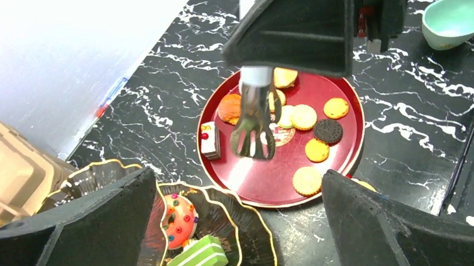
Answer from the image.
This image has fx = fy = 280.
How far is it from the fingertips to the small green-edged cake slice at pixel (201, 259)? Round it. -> 21 cm.
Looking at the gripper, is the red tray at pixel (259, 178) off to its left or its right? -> Right.
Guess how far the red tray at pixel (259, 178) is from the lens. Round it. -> 49 cm.
